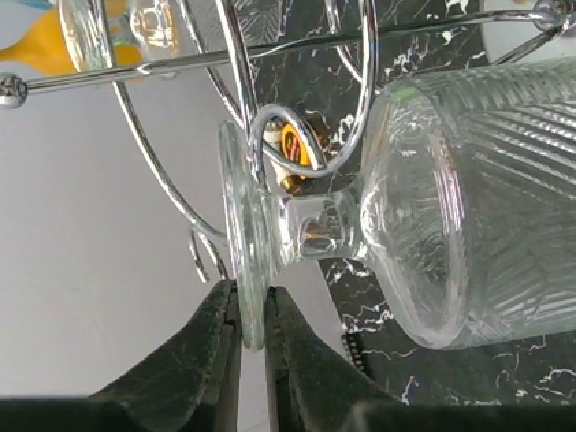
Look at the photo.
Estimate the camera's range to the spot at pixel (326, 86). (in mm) 614 millimeters.
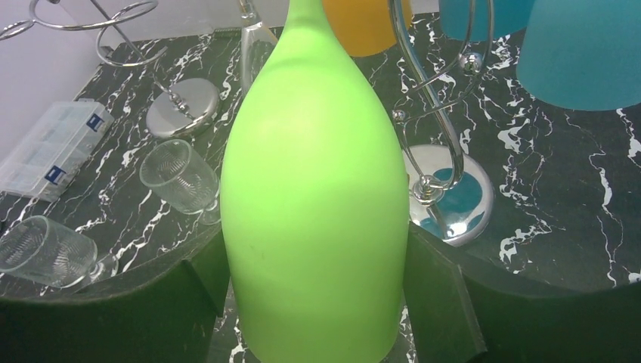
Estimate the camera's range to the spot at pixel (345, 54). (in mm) 116 millimeters.
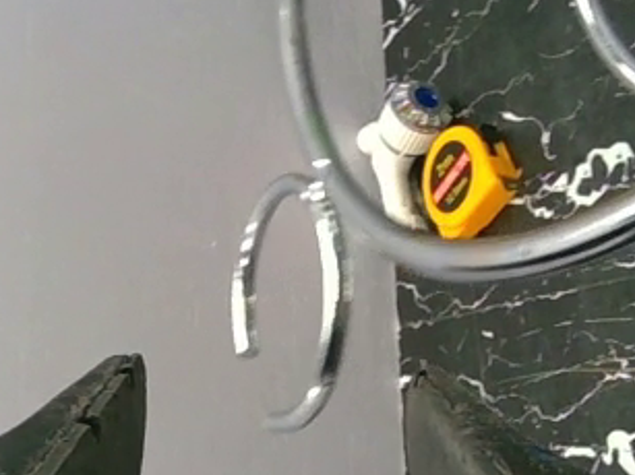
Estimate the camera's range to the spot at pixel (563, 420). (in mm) 432 millimeters.
